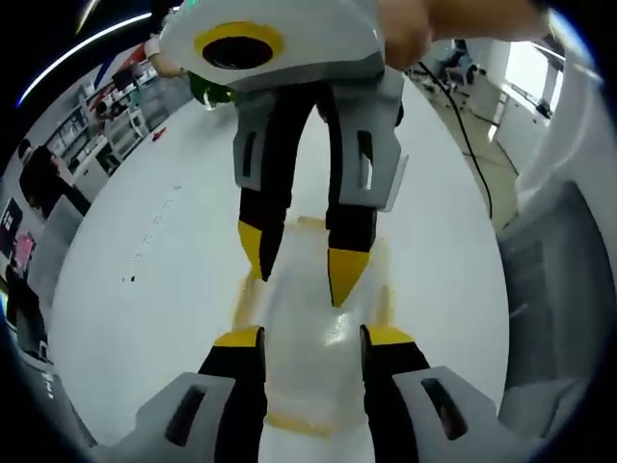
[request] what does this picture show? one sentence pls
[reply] Two grippers with yellow-tipped fingers face each other over a white table in a bright indoor workspace.
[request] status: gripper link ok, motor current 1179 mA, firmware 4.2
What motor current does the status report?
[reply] The motor current is 1179 mA.
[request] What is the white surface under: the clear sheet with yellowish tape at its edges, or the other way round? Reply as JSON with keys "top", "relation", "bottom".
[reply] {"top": "clear sheet with yellowish tape at its edges", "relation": "on", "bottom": "white surface"}
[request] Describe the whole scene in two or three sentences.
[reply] A wide-angle view looks past gripper fingers with yellow tips onto a big white tabletop. A second gripper with yellow-tipped fingers reaches in from the top, with someone's hand close by. Around the table is a bright room with people on the left and a window on the right.
[request] Estimate the extra distance from the camera to the white round table at pixel (145, 289) compared with the spot at (255, 224). [cm]
[reply] 11.0 cm more distance.
